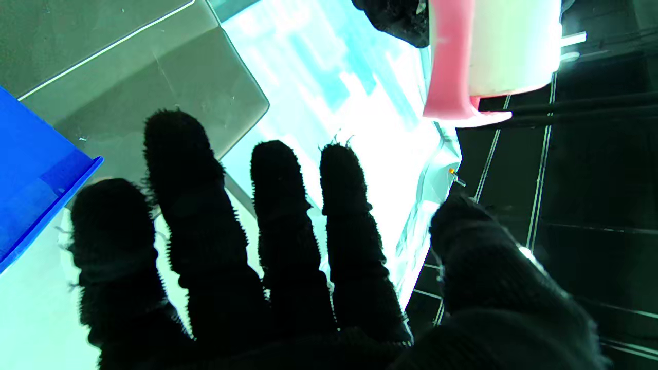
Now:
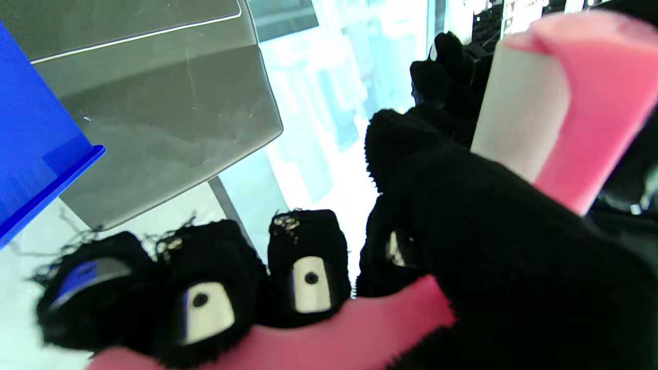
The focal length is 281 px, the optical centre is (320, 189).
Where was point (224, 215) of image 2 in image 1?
[236, 198]
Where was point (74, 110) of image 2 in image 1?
[69, 134]
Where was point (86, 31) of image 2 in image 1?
[55, 58]
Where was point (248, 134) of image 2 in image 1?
[236, 116]
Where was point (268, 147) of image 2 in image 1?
[258, 124]
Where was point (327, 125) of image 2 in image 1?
[312, 88]
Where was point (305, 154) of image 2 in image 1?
[298, 122]
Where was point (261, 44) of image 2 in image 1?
[223, 24]
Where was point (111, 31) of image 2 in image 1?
[78, 51]
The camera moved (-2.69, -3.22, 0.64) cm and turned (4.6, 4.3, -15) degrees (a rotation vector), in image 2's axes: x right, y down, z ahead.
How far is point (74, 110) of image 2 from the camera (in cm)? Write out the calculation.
Match in image 1: (69, 134)
Lens distortion: small
Without the rotation = (69, 134) rotated by (-4.6, -4.3, 15) degrees = (57, 85)
Shift in y = 85 - 110 = -25 px
Pixels from centre = 85 - 189 = -104 px
Depth = (focal length · move down - pixels from centre · move ahead) / shift = (281 · (-3.22) - (-104) · 0.64) / (-25) = (-904.82 - (-66.56)) / (-25) = -838.26 / (-25) = 33.5 cm
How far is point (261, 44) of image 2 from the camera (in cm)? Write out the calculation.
Match in image 1: (223, 24)
Lens distortion: small
Without the rotation = (223, 24) rotated by (-4.6, -4.3, 15) degrees = (247, 28)
Shift in y = 28 - 44 = -16 px
Pixels from centre = 28 - 189 = -161 px
Depth = (focal length · move down - pixels from centre · move ahead) / shift = (281 · (-3.22) - (-161) · 0.64) / (-16) = (-904.82 - (-103.04)) / (-16) = -801.78 / (-16) = 50.1 cm
